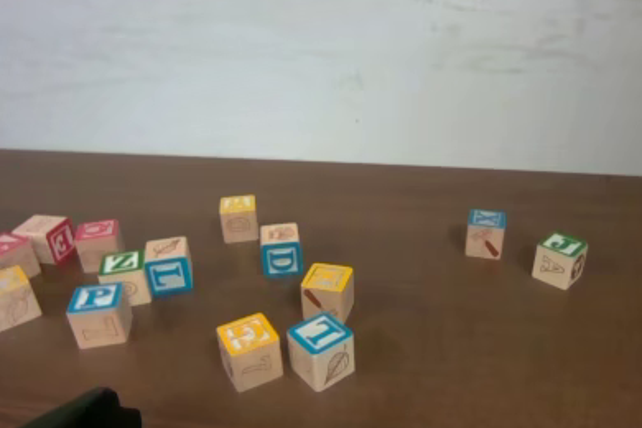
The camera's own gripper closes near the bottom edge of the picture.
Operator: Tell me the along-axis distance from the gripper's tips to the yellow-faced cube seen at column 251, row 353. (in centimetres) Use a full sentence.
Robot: Depth-wise, along the approach, the yellow-faced cube seen at column 251, row 353 lies in front of the fingers by 18.5 centimeters.
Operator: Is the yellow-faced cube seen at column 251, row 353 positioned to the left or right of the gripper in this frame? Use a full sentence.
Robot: Horizontally, the yellow-faced cube seen at column 251, row 353 is offset from the gripper to the left.
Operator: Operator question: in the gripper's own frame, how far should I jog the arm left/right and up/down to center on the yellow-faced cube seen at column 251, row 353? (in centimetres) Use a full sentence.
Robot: To line the gripper up with the yellow-faced cube seen at column 251, row 353 in its own frame, it should move 8.0 centimeters to the left and 12.9 centimeters down.
